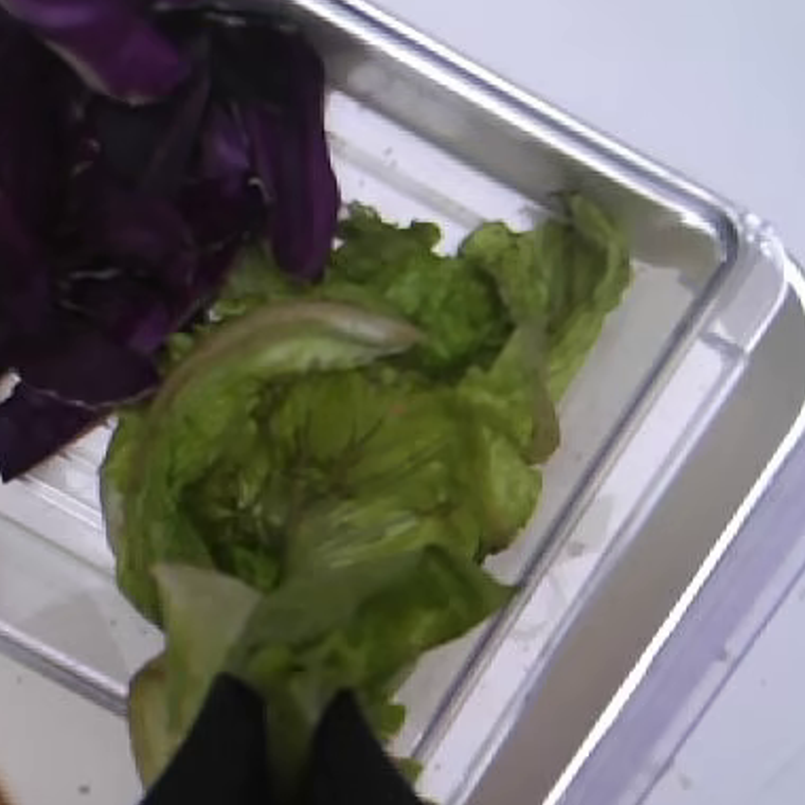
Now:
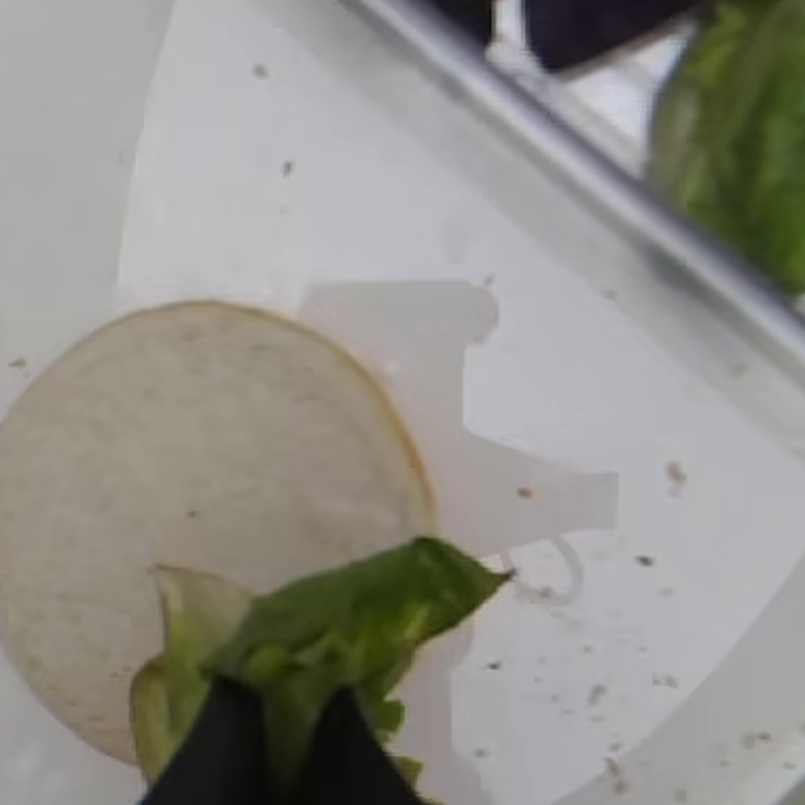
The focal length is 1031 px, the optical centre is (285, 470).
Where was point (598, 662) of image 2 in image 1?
out of view
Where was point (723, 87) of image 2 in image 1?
[128, 482]
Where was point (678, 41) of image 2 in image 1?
[111, 428]
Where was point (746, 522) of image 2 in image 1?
hidden
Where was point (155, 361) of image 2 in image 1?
out of view
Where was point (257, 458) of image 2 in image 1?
out of view
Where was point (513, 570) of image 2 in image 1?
out of view
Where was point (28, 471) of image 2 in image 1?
out of view
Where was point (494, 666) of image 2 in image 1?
out of view
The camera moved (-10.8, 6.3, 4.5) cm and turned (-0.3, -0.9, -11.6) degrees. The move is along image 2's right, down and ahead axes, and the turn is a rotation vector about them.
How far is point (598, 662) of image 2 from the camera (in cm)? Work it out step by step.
Same point in image 1: out of view, so can't triangulate
Estimated depth ≈ 21.5 cm
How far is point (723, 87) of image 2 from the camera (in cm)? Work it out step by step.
Same point in image 1: (128, 482)
Lens distortion: small
With the camera's turn undone = (128, 482) rotated by (0.3, 0.9, 11.6) degrees = (146, 447)
Parallax in x = 146 - 723 = -577 px
Pixels from centre = 146 - 285 = -139 px
Depth = (focal length * move right - pixels from centre * move ahead) / parallax = (1031 * (-10.8) - (-139) * 4.5) / (-577) = (-11134.8 - (-625.5)) / (-577) = -10509.3 / (-577) = 18.2 cm
